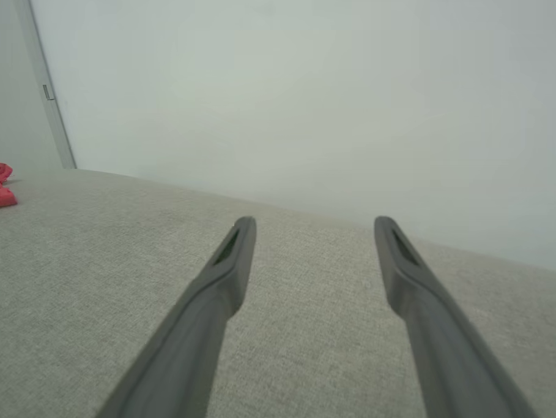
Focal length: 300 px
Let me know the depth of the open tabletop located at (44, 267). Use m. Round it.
0.26
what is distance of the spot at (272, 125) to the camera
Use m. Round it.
0.55
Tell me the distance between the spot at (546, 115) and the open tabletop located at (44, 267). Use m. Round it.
0.57
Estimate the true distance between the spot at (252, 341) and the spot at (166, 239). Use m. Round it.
0.16
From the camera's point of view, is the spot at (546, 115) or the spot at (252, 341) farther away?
spot at (546, 115)
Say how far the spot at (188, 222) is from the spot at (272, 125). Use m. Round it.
0.28
